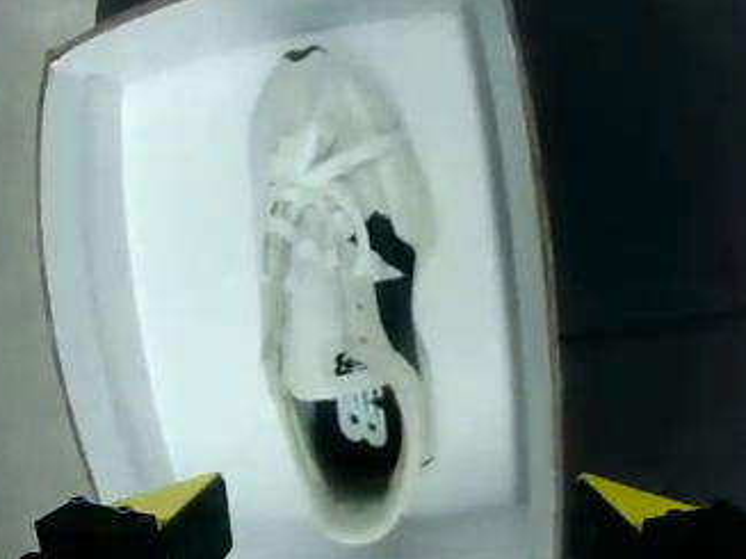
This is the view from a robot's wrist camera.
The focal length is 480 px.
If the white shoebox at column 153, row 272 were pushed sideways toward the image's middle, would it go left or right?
right
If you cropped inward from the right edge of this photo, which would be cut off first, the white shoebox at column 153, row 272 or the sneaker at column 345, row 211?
the sneaker
